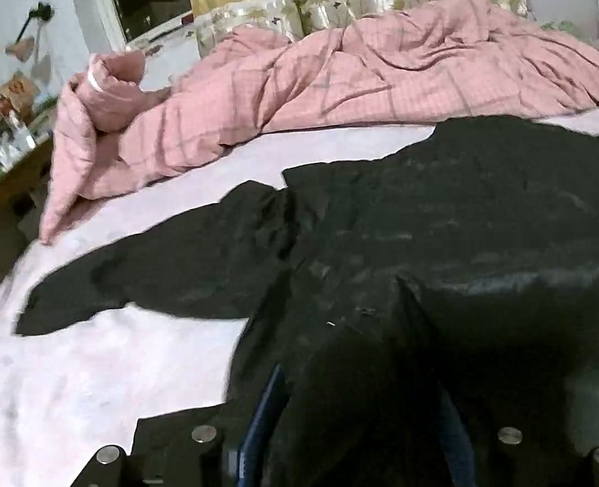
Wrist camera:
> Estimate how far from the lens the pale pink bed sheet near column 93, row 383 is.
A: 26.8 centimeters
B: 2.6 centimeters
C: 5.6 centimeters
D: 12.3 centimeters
A: 26.8 centimeters
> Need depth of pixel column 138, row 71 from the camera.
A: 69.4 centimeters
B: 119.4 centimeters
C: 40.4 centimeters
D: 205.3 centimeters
A: 69.4 centimeters
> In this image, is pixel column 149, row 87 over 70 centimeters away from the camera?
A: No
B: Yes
B: Yes
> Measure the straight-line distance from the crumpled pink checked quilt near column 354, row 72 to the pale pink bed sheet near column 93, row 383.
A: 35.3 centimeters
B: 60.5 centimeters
B: 60.5 centimeters
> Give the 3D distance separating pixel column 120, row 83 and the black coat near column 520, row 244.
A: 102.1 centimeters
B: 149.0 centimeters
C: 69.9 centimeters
C: 69.9 centimeters
